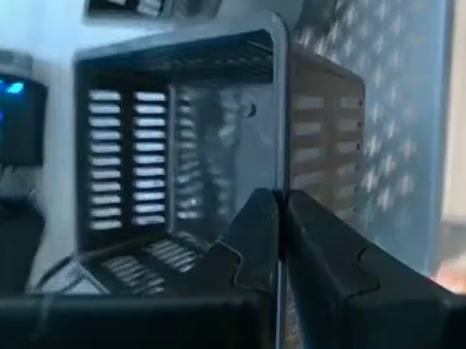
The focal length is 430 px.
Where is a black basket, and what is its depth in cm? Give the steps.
Location: (219, 113)
Endpoints: (77, 181), (361, 118)
Span in pixels = √((361 - 77)² + (181 - 118)²) = 291 px
True span ≈ 12.2 cm
Depth = focal length · true span / span in pixels = 430 · 12.2 / 291 = 18.0 cm
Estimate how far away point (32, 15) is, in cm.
246.5
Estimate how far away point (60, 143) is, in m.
2.08
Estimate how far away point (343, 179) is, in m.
0.15
